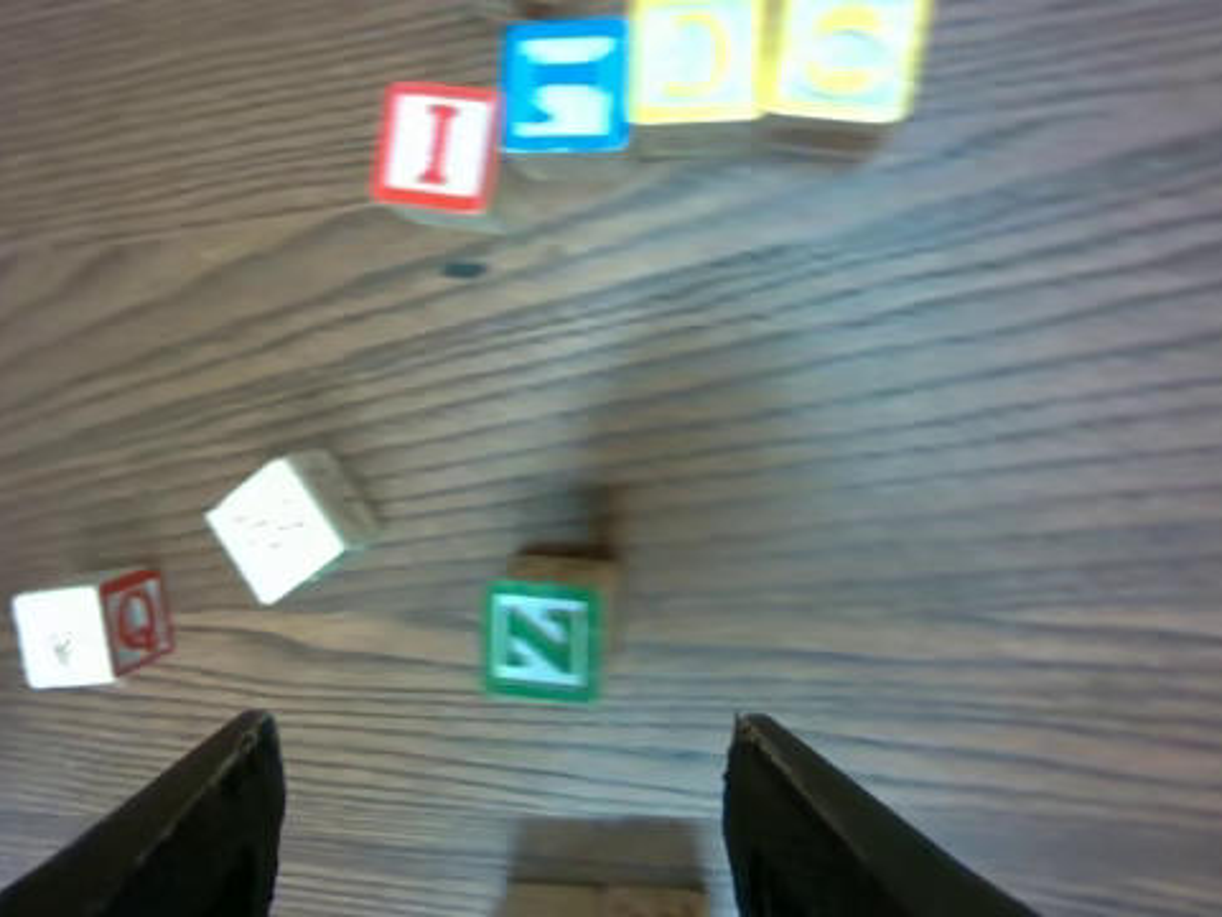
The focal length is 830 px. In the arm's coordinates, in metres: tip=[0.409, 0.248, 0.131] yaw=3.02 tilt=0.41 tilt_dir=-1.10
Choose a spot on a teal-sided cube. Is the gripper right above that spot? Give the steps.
Teal-sided cube: pixel (548, 607)
Where the gripper would land: (619, 536)
Gap right in the picture ≈ -0.014 m
Gap up in the picture ≈ -0.013 m
Picture right, in the arm's axes = (cos(yaw), sin(yaw)) = (cos(3.02), sin(3.02)) = (-0.993, 0.121)
Picture up, in the arm's axes = (-sin(yaw), cos(yaw)) = (-0.121, -0.993)
Move = gap right * picture right + gap up * picture up = -0.014 * (-0.993, 0.121) + (-0.013) * (-0.121, -0.993) = (0.015, 0.011) m
Target = tip + move = (0.409, 0.248) + (0.015, 0.011) = (0.424, 0.259) m
Distance to move = sqrt(0.015^2 + 0.011^2) = 0.019 m
Lined up (within 0.02 m)? 0.019 < 0.02, so yes
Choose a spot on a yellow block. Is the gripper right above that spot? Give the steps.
Yellow block: pixel (843, 49)
Where the gripper would land: (619, 536)
Gap right in the picture ≈ 0.050 m
Gap up in the picture ≈ 0.114 m
Picture right, in the arm's axes = (cos(yaw), sin(yaw)) = (cos(3.02), sin(3.02)) = (-0.993, 0.121)
Picture up, in the arm's axes = (-sin(yaw), cos(yaw)) = (-0.121, -0.993)
Move = gap right * picture right + gap up * picture up = 0.050 * (-0.993, 0.121) + 0.114 * (-0.121, -0.993) = (-0.063, -0.107) m
Target = tip + move = (0.409, 0.248) + (-0.063, -0.107) = (0.346, 0.141) m
Distance to move = sqrt((-0.063)^2 + (-0.107)^2) = 0.124 m
Lined up (within 0.02 m)? 0.124 >= 0.02, so no
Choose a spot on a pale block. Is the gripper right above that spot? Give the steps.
Pale block: pixel (294, 520)
Where the gripper would land: (619, 536)
Gap right in the picture ≈ -0.083 m
Gap up in the picture ≈ 0.006 m
Picture right, in the arm's axes = (cos(yaw), sin(yaw)) = (cos(3.02), sin(3.02)) = (-0.993, 0.121)
Picture up, in the arm's axes = (-sin(yaw), cos(yaw)) = (-0.121, -0.993)
Move = gap right * picture right + gap up * picture up = -0.083 * (-0.993, 0.121) + 0.006 * (-0.121, -0.993) = (0.082, -0.016) m
Target = tip + move = (0.409, 0.248) + (0.082, -0.016) = (0.491, 0.232) m
Distance to move = sqrt(0.082^2 + (-0.016)^2) = 0.084 m
Lined up (within 0.02 m)? 0.084 >= 0.02, so no
